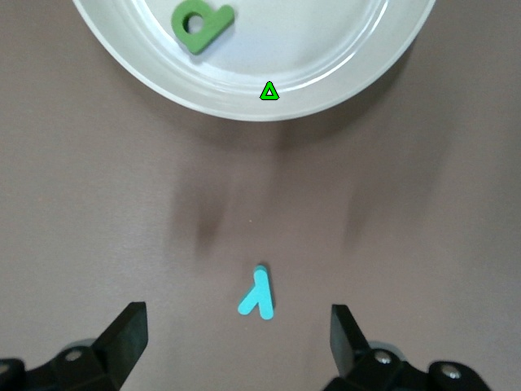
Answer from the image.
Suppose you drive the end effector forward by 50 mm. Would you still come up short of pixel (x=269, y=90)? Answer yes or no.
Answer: no
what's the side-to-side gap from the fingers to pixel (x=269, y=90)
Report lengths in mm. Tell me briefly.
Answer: From here, 15 mm right.
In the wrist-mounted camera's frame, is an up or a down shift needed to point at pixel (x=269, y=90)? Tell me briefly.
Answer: Up, in the image.
